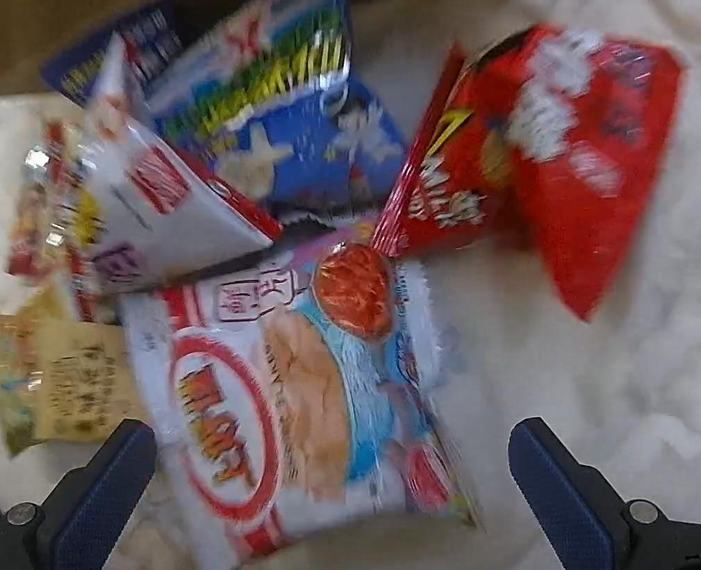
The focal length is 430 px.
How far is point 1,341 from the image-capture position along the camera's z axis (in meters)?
0.163

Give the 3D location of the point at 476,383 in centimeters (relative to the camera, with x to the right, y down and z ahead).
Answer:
(4.6, 3.5, 14.7)

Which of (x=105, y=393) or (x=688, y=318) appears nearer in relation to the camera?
(x=688, y=318)

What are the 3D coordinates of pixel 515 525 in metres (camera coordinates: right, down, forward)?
(0.062, 0.088, 0.132)

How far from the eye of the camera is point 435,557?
0.139 meters

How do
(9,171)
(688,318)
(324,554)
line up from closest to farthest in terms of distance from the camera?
(688,318), (324,554), (9,171)

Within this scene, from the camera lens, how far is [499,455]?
14.0cm

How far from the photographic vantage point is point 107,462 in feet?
0.258

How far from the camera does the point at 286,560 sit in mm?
154

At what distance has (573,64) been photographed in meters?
0.104

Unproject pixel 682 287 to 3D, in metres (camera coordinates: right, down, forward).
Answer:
(0.126, 0.000, 0.126)

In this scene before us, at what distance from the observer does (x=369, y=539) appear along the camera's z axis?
147 millimetres

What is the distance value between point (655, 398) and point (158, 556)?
0.236 meters

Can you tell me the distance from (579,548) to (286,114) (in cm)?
14.6

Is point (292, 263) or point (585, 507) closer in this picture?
point (585, 507)

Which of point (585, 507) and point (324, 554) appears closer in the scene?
point (585, 507)

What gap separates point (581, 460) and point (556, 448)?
0.198 feet

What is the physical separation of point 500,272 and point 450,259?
19mm

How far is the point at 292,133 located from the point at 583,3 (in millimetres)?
153

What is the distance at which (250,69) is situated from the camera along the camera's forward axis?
136 mm

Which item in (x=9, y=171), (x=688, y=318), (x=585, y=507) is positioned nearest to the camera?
(x=585, y=507)

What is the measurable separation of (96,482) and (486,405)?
0.126 meters

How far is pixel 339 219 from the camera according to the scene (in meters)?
0.149
